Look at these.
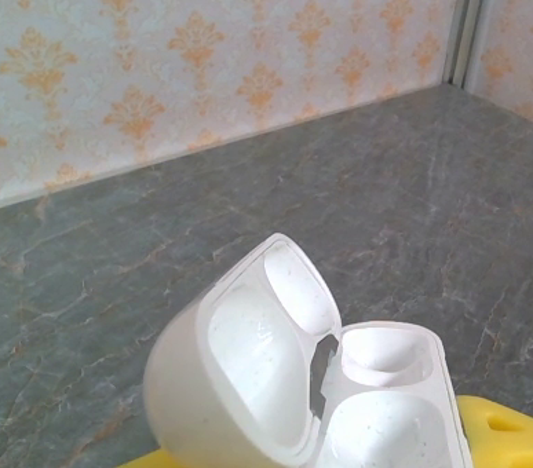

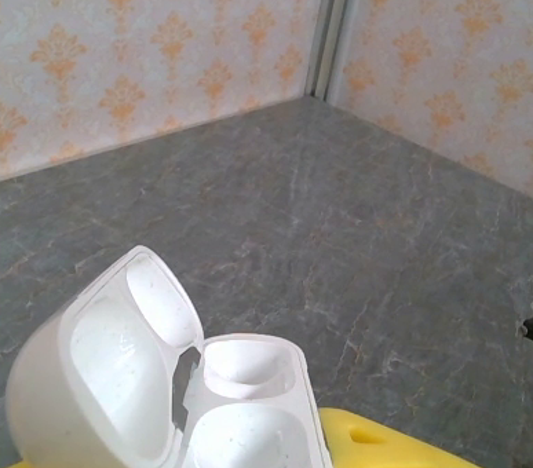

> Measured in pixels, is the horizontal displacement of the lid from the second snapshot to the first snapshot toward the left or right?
right
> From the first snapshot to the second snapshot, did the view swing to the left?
no
